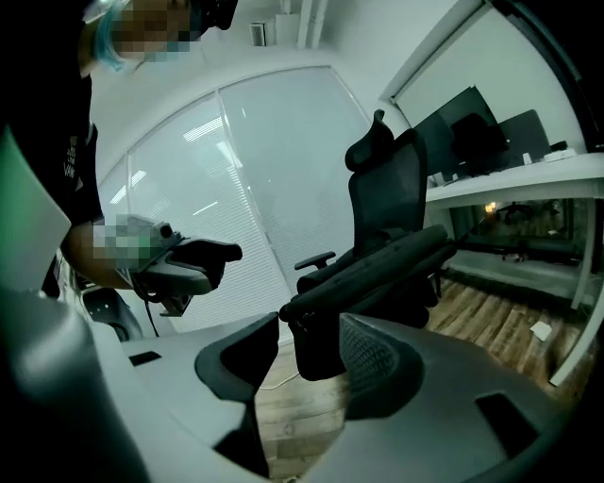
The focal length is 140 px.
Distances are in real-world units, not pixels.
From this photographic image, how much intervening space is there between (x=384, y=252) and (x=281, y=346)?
1.24 meters

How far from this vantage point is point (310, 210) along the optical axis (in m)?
1.02

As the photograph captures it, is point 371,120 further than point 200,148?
Yes

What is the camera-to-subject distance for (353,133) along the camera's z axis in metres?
1.03

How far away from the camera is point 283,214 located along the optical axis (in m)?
1.01

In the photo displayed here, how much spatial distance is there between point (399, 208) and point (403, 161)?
0.16 metres

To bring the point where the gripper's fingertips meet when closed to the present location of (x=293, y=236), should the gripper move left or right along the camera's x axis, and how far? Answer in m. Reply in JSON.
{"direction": "left", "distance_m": 0.069}

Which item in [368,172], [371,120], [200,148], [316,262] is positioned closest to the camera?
[368,172]

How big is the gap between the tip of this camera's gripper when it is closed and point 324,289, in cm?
6.5

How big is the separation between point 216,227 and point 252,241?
300 millimetres

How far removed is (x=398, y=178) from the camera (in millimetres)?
422

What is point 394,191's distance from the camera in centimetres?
45.3

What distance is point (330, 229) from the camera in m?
1.04

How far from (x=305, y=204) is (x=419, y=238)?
2.996 feet

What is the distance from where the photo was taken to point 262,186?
982 mm

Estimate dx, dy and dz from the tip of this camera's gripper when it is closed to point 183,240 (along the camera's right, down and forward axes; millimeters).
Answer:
(-186, -57, 82)

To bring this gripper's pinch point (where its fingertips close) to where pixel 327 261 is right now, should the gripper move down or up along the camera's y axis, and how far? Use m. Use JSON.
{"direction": "down", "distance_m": 0.090}

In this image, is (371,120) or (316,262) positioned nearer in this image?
(316,262)

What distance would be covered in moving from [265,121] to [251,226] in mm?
896

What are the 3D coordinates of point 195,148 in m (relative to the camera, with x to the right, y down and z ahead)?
(-0.921, -0.798, 0.907)

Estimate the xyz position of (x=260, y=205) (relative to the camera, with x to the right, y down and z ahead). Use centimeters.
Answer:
(-31.4, -27.0, 98.8)

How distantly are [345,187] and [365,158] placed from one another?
0.44 metres

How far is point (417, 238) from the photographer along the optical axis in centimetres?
15.7

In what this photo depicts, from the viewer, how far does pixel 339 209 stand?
3.416 ft

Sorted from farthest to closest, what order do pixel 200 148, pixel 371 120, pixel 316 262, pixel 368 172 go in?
pixel 371 120
pixel 200 148
pixel 316 262
pixel 368 172

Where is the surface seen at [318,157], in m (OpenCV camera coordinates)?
(0.109, -0.663, 1.008)
